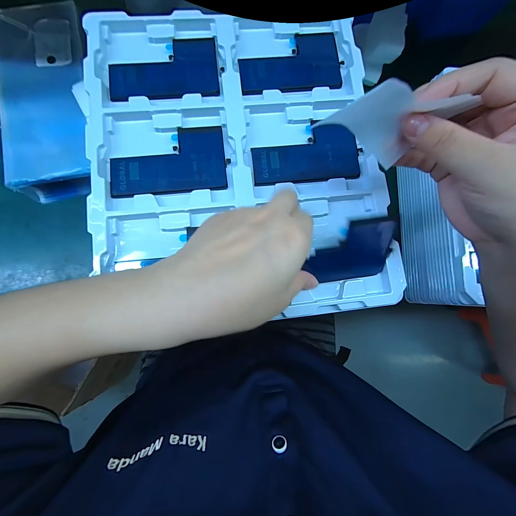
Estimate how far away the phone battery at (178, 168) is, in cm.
22.3
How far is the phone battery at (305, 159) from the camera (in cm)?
23.3
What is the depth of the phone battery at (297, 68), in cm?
24.4
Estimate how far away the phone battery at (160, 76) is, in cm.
23.4
